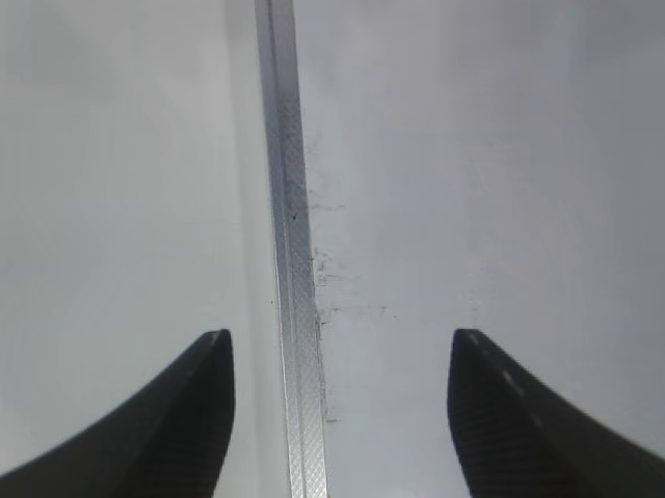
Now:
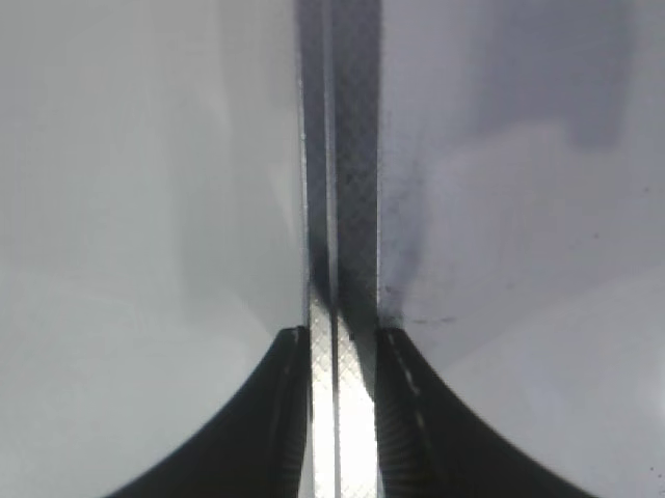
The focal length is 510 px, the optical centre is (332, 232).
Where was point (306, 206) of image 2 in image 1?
[269, 152]
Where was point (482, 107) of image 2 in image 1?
[346, 103]
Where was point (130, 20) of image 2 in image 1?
[191, 74]
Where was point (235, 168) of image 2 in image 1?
[236, 136]
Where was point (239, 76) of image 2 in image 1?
[238, 94]
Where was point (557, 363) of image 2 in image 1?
[401, 231]
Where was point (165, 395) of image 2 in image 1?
[198, 261]
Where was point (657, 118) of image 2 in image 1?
[425, 106]
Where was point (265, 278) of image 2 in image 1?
[251, 191]
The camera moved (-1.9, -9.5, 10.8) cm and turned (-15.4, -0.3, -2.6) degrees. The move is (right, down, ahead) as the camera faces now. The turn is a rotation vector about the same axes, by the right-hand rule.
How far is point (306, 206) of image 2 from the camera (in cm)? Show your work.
In image 1: (269, 152)
Lens distortion: small
Without the rotation = (269, 152) rotated by (15.4, 0.3, 2.6) degrees = (274, -1)
Disparity in y = -1 − 206 = -207 px
Pixels from centre = -1 − 232 = -233 px
Depth = (focal length × move down − pixels from centre × move ahead) ÷ disparity = (510 × (-9.5) − (-233) × 10.8) ÷ (-207) = (-4845 − (-2516.4)) ÷ (-207) = -2328.6 ÷ (-207) = 11.2 cm
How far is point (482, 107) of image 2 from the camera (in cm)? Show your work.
In image 1: (346, 103)
Lens distortion: small
Without the rotation = (346, 103) rotated by (15.4, 0.3, 2.6) degrees = (360, -57)
Disparity in y = -57 − 107 = -164 px
Pixels from centre = -57 − 232 = -289 px
Depth = (focal length × move down − pixels from centre × move ahead) ÷ disparity = (510 × (-9.5) − (-289) × 10.8) ÷ (-164) = (-4845 − (-3121.2)) ÷ (-164) = -1723.8 ÷ (-164) = 10.5 cm
